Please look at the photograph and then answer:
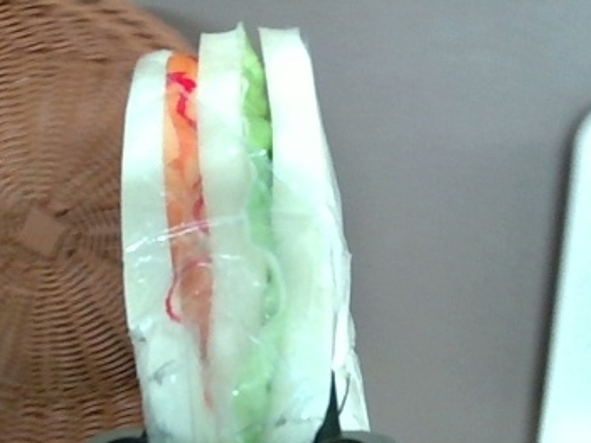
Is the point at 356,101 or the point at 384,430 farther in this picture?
the point at 384,430

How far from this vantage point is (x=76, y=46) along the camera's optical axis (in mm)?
371

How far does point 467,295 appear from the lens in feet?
1.295

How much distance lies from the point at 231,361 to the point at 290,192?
0.038 metres

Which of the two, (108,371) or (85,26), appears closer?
(85,26)

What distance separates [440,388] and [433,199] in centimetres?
11.8

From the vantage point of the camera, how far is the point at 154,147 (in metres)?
0.148

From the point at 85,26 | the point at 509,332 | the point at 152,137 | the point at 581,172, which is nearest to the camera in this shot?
the point at 152,137

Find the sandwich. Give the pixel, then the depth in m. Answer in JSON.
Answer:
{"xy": [236, 283], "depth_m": 0.131}

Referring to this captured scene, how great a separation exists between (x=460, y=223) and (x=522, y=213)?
0.120ft

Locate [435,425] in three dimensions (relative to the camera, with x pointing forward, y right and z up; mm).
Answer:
(411, 87, -127)

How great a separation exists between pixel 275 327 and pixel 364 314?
28.2 cm

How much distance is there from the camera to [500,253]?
38.8cm

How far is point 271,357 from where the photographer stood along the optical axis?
0.125 metres

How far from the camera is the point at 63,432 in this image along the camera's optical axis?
1.319 feet

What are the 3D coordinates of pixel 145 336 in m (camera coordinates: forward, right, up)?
(0.131, -0.030, -0.023)

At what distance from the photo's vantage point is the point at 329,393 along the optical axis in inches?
5.06

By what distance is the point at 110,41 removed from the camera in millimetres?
353
